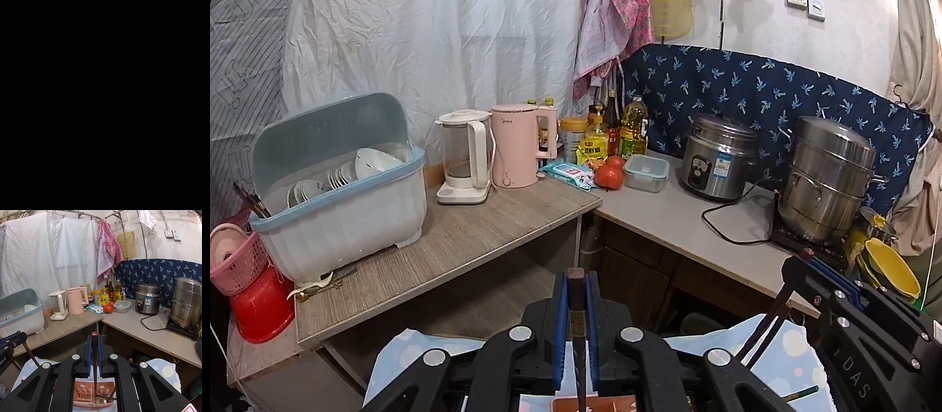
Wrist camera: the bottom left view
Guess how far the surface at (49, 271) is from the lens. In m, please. 0.73
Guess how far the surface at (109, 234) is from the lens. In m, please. 0.99
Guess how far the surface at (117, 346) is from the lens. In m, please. 0.93
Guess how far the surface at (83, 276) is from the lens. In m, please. 1.02
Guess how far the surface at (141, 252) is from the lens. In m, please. 0.96
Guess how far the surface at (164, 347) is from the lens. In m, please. 0.43
